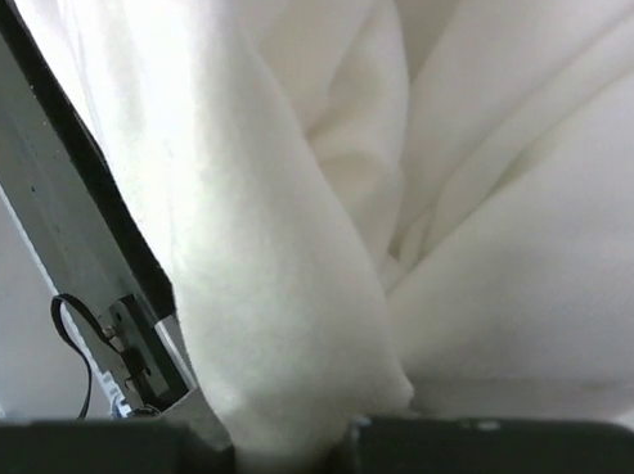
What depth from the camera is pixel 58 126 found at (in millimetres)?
322

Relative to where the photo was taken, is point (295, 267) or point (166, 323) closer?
point (295, 267)

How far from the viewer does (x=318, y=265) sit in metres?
0.08

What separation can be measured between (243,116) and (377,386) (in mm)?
51

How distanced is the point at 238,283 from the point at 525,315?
74mm

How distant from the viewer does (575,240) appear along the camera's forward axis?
12.1cm

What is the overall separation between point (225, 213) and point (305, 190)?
0.01 m

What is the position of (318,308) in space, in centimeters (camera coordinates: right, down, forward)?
(0.0, 1.1, 7.8)

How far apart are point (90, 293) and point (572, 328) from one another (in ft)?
1.05

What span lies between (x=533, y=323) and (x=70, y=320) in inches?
12.81

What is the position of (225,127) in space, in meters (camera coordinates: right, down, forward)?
(-0.016, -0.019, 0.088)

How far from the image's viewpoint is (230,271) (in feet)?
0.27

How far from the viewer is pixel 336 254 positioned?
82 millimetres

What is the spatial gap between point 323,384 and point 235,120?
0.05 meters

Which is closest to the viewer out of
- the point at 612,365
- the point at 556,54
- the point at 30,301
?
the point at 612,365

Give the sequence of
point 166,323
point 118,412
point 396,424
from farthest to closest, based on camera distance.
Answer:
point 118,412 → point 166,323 → point 396,424

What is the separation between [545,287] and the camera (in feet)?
0.39

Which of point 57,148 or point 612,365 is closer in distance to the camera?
point 612,365

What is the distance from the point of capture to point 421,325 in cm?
11.9

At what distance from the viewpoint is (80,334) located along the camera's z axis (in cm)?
35.8

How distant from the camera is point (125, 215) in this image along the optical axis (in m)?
0.31

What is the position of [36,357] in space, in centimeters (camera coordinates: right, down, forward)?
(-27.4, 11.8, 47.0)

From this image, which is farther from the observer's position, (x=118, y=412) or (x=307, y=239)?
(x=118, y=412)
